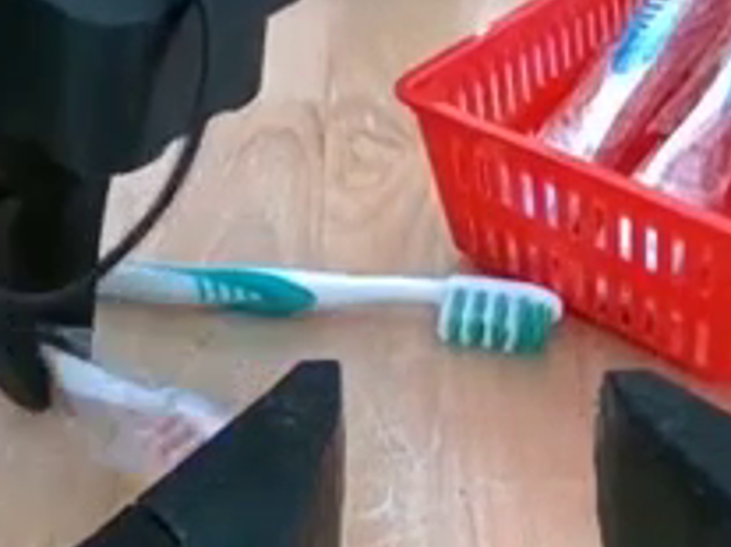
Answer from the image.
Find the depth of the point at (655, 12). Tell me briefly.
The point at (655, 12) lies at roughly 13.5 in from the camera.

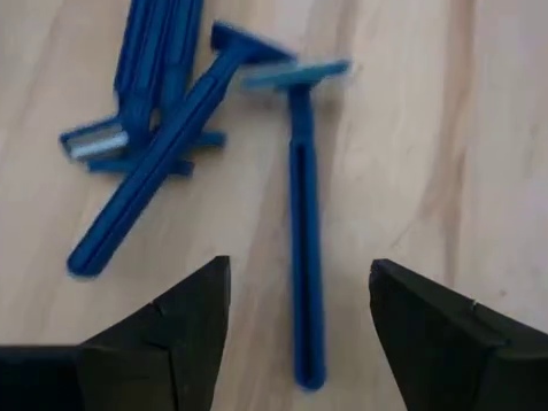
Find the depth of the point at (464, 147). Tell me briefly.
The point at (464, 147) lies at roughly 5.5 in from the camera.

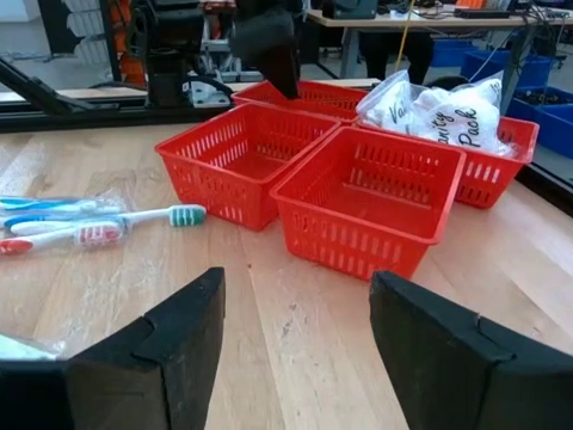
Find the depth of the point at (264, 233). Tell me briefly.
The point at (264, 233) lies at roughly 12.7 in from the camera.

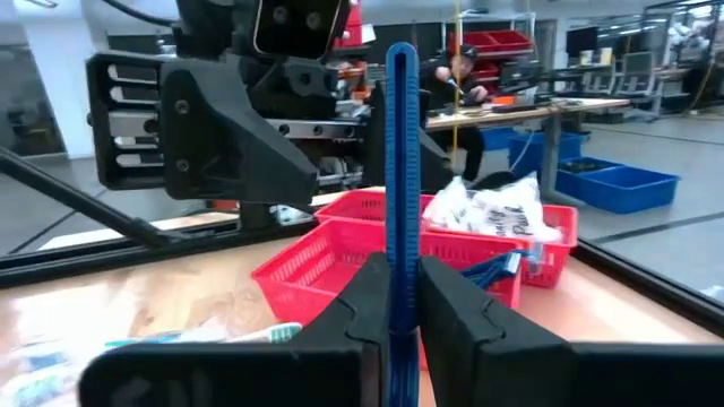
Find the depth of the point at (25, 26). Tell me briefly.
The point at (25, 26) lies at roughly 154.9 in from the camera.

